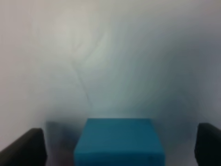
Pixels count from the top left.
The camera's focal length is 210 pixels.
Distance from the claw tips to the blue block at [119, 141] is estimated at 17mm.
